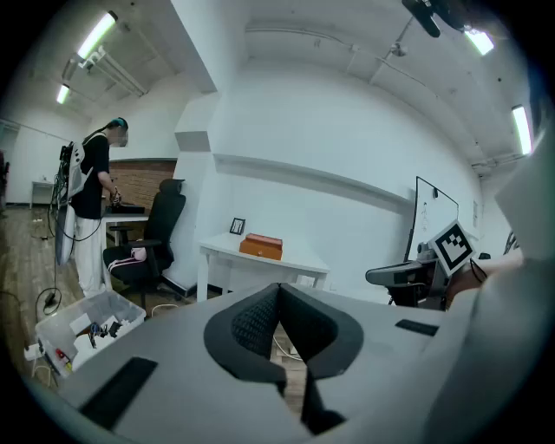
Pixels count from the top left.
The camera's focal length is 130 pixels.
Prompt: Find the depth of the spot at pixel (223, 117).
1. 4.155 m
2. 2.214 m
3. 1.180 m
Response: 3

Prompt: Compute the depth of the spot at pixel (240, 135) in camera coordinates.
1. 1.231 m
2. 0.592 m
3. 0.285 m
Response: 1

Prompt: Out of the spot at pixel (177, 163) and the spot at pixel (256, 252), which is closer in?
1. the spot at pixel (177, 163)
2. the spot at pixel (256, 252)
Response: 2

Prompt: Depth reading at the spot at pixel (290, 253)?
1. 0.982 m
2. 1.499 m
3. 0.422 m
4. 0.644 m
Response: 1

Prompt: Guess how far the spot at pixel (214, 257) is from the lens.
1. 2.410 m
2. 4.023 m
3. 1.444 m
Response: 3

